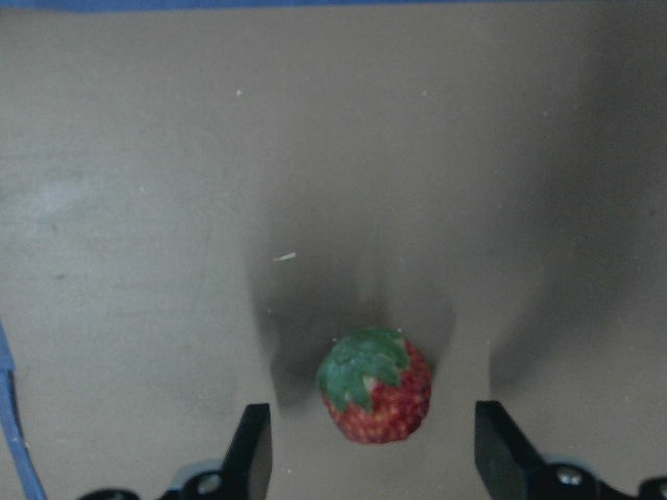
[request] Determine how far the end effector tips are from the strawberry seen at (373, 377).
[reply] Roughly 0.039 m.
